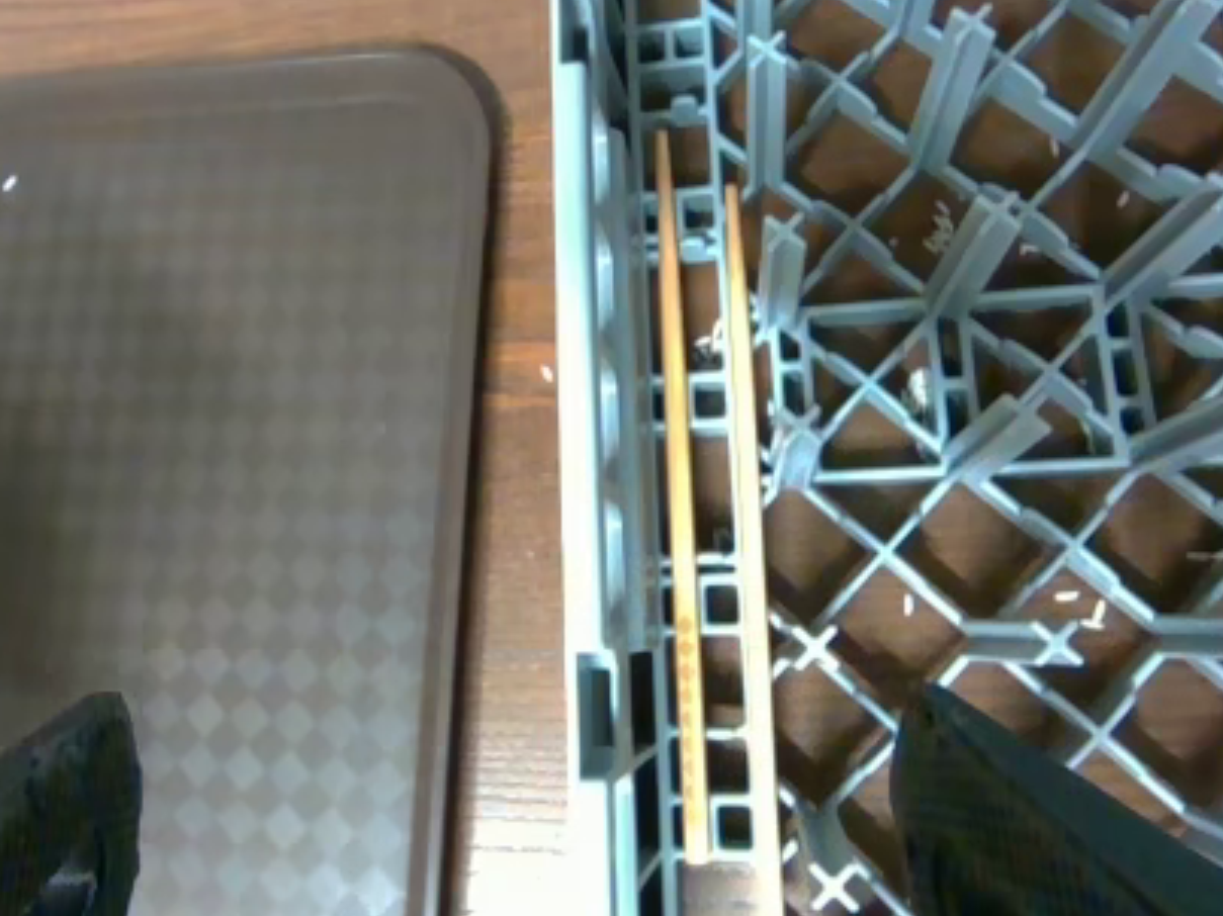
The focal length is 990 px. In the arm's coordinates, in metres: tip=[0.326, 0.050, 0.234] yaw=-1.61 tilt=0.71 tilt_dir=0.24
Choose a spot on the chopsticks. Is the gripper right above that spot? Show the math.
Chopsticks: pixel (681, 480)
Where the gripper would land: (691, 700)
Gap right in the image ≈ -0.001 m
Gap up in the image ≈ 0.069 m
Image right, in the arm's axes = (cos(yaw), sin(yaw)) = (cos(-1.61), sin(-1.61)) = (-0.039, -0.999)
Image up, in the arm's axes = (-sin(yaw), cos(yaw)) = (0.999, -0.039)
Move = gap right * image right + gap up * image up = -0.001 * (-0.039, -0.999) + 0.069 * (0.999, -0.039) = (0.069, -0.002) m
Target = tip + move = (0.326, 0.050) + (0.069, -0.002) = (0.395, 0.048) m
Distance to move = sqrt(0.069^2 + (-0.002)^2) = 0.069 m
Lined up (within 0.02 m)? 0.069 >= 0.02, so no
